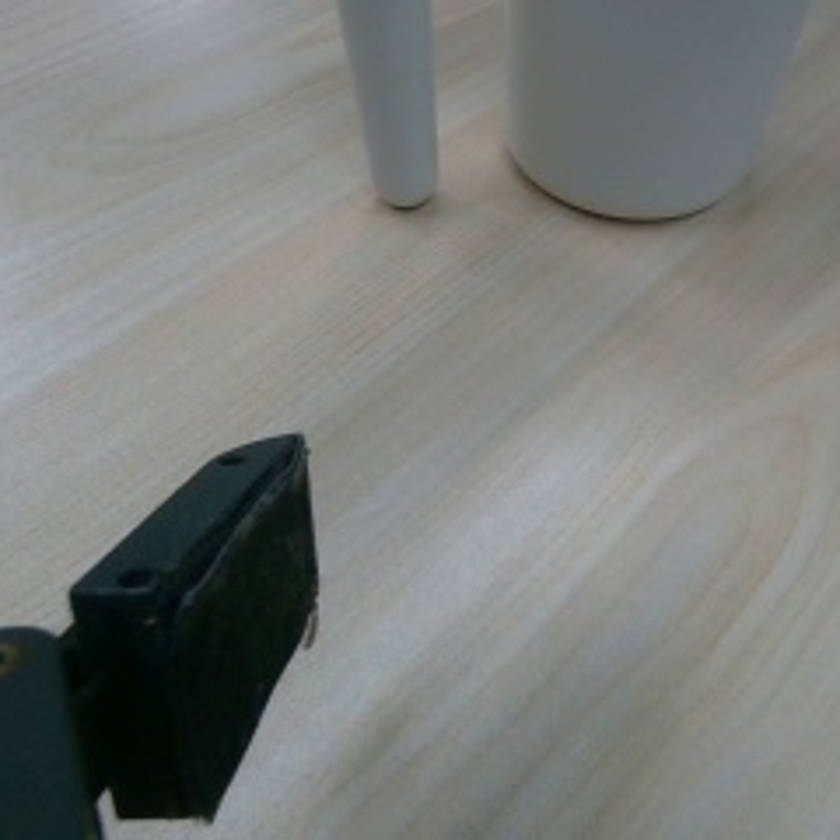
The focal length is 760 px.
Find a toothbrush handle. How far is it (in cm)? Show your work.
Position in the image: (393, 152)
Edge pixels: (358, 106), (431, 99)
Size in the image = √((431 − 358)² + (106 − 99)²) = 73 px
Physical size ≈ 1.8 cm
Distance from the camera = focal length × physical size ÷ size in the image = 760 × 1.8 ÷ 73 = 18.7 cm
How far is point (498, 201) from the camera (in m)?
0.208
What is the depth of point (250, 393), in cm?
16.4
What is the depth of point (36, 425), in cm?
15.5
